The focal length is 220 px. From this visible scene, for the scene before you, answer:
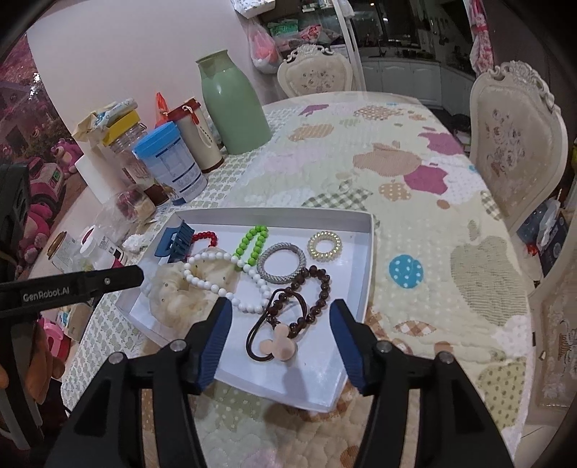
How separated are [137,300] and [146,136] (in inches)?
13.21

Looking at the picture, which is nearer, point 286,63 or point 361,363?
point 361,363

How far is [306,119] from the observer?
56.4 cm

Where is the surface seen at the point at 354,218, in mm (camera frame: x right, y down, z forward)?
(90, -33, 248)

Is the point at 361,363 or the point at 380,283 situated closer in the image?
the point at 361,363

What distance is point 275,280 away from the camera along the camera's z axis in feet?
0.806

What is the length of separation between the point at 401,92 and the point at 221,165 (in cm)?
309.2

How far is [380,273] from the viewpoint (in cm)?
21.9

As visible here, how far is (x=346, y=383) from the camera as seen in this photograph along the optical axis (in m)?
0.161

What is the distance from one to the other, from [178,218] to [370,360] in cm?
39.6

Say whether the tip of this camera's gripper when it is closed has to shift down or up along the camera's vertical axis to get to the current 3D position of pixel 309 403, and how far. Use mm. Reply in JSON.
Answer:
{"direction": "down", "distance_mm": 101}

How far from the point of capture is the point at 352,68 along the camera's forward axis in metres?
1.003

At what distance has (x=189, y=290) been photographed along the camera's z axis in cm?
24.8

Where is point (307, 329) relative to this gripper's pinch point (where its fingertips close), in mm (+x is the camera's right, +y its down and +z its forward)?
(27, 46, 76)

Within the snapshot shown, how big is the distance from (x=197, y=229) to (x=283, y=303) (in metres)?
0.221

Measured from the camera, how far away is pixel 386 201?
0.918 feet

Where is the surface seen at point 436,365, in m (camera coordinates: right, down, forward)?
(0.060, 0.046, 0.059)

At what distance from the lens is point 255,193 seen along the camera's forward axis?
38.4 cm

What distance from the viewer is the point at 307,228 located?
28.9 cm

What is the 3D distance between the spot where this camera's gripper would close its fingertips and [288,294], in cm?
10.2

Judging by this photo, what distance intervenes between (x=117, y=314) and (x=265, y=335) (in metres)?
0.292

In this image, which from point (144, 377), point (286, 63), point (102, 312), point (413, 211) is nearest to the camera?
point (144, 377)

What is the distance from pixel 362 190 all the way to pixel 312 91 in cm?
124.6

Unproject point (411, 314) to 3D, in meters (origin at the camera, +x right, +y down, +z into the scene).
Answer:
(0.130, 0.066, 0.180)

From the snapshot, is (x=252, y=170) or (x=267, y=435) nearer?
(x=267, y=435)

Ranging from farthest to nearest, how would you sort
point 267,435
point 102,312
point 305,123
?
point 305,123 → point 102,312 → point 267,435

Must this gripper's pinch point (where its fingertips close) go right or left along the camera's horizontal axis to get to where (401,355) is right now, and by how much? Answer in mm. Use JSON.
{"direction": "right", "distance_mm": 46}
